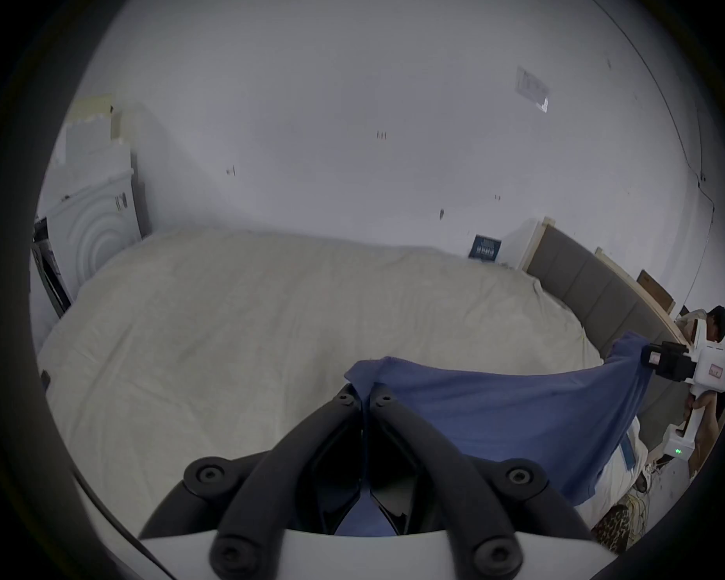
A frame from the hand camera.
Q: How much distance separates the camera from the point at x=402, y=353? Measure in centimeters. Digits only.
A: 48.2
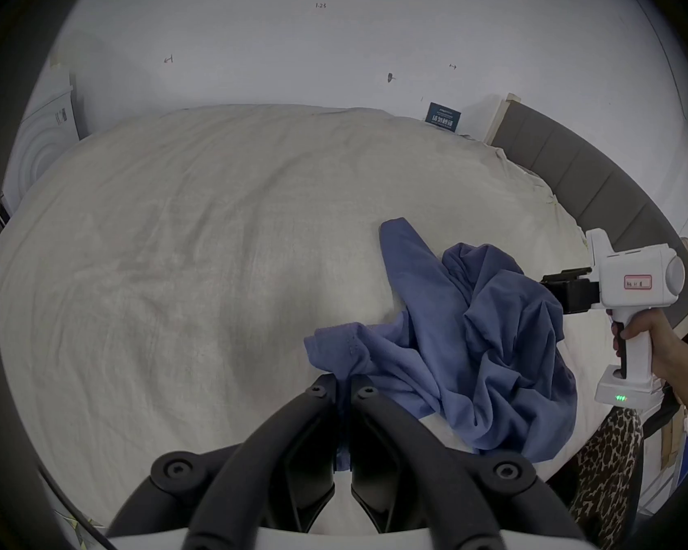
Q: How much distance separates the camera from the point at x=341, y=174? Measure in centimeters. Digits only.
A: 37.4
